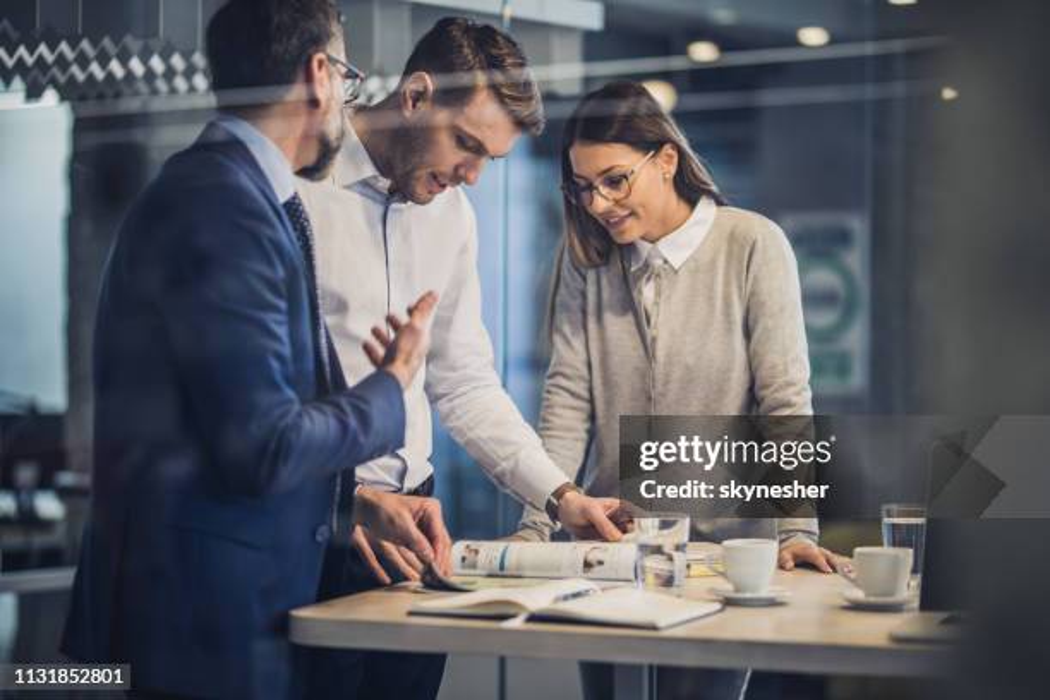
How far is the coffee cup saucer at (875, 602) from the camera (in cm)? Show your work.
Edges: (842, 599), (917, 602)
Actual size: about 10.9 cm
Size in pixels = sqrt((917 - 842)^2 + (602 - 599)^2) = 75 px
Focal length: about 1450 px
Distance = focal length * actual size / size in pixels = 1450 * 10.9 / 75 = 210.7 cm
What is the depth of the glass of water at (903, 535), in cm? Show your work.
Edges: (917, 504), (914, 589)
Actual size: about 14.4 cm
Size in pixels = sqrt((917 - 914)^2 + (589 - 504)^2) = 85 px
Distance = focal length * actual size / size in pixels = 1450 * 14.4 / 85 = 245.6 cm
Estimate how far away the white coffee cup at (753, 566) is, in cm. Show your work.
Edges: (722, 564), (777, 564)
Actual size: about 8.3 cm
Size in pixels = 777 - 722 = 55 px
Distance = focal length * actual size / size in pixels = 1450 * 8.3 / 55 = 218.8 cm
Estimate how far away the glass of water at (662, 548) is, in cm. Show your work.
Edges: (662, 518), (662, 587)
Actual size: about 11.1 cm
Size in pixels = 587 - 518 = 69 px
Distance = focal length * actual size / size in pixels = 1450 * 11.1 / 69 = 233.3 cm
